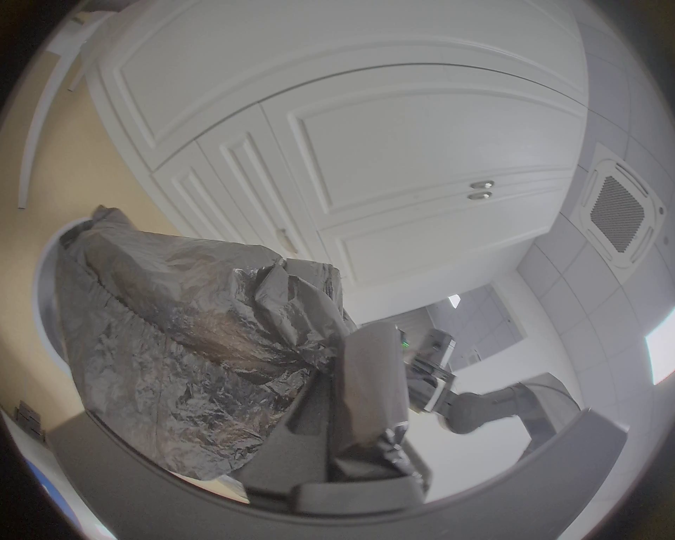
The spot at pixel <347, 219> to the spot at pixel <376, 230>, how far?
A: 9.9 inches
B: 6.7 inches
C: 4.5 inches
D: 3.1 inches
C
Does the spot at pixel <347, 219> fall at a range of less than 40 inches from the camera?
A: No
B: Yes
B
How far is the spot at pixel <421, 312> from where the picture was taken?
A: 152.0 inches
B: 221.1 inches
B
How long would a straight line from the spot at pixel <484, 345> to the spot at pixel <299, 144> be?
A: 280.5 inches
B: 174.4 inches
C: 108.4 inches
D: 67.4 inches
B
